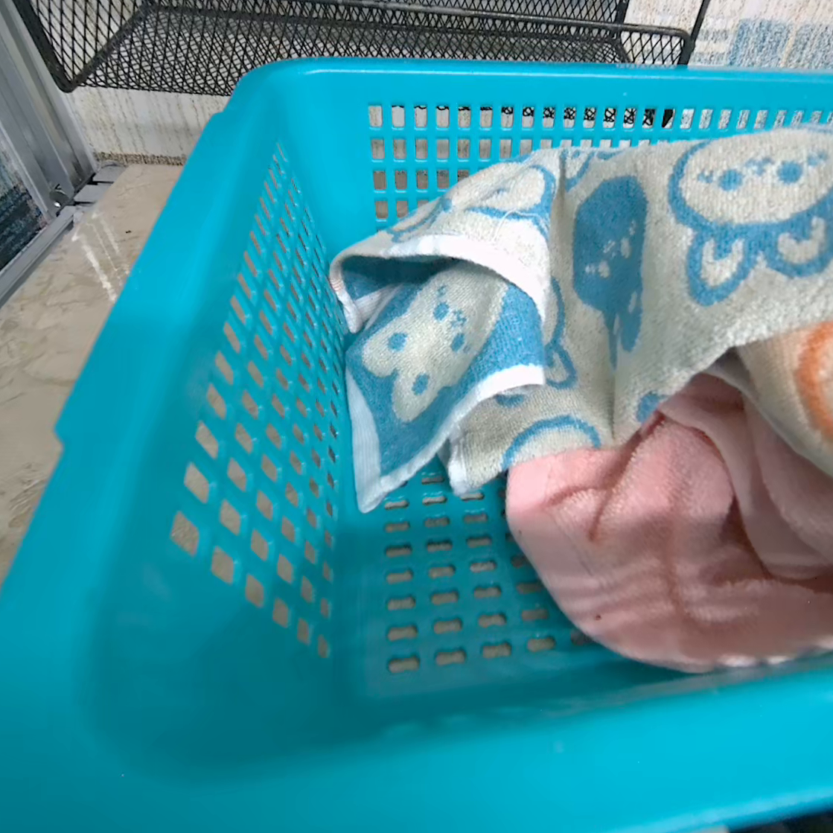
* **the blue print towel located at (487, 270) from fingertips, gripper axes:** Right by 0.3 inches, up by 1.5 inches and forward by 4.6 inches.
* **hand lateral shift for the teal basket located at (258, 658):** Left by 1.8 inches.
* **the cloth located at (675, 568) side relative to gripper (left/right):** Right.
* **the cloth located at (675, 568) forward offset from the gripper tips along the tool axis:** 2.4 inches.
